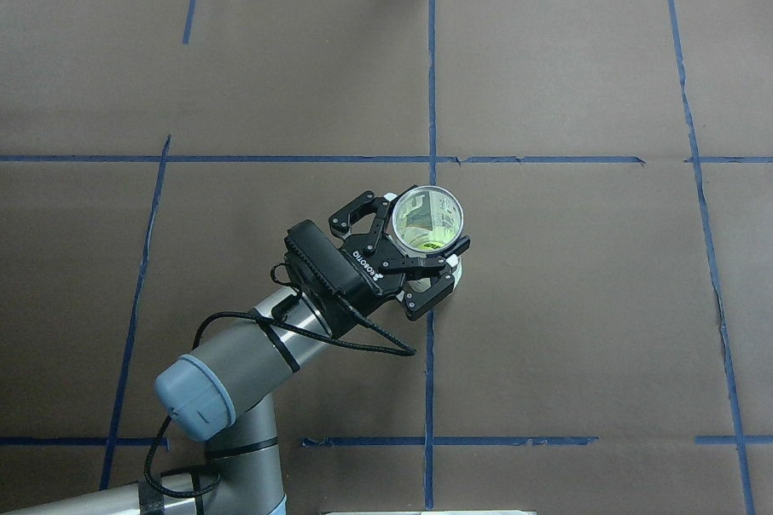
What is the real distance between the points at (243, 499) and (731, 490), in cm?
57.6
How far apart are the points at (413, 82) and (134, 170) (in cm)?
44.1
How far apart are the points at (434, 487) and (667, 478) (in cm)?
28.9
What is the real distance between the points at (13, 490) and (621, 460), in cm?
75.3
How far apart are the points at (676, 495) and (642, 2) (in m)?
0.762
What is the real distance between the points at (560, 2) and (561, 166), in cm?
30.9
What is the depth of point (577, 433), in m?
0.761
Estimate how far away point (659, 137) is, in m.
0.918
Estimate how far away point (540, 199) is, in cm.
88.0
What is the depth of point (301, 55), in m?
0.967
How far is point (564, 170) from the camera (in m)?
0.894
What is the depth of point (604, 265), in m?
0.843
